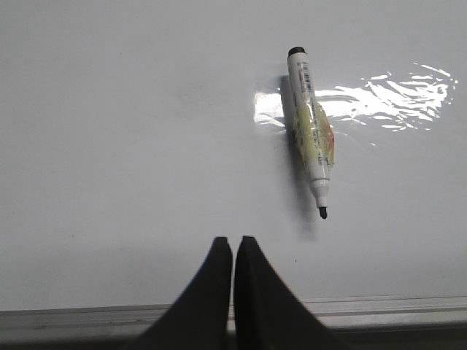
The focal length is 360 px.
remaining stroke from fingertips to the whiteboard located at (132, 146) - 16 cm
remaining stroke from fingertips to the uncapped white marker located at (310, 127) - 14 cm
the uncapped white marker located at (310, 127) L-R distance from jaws - right: 6 cm
the whiteboard located at (132, 146) horizontal offset from tool tip - left: 7 cm
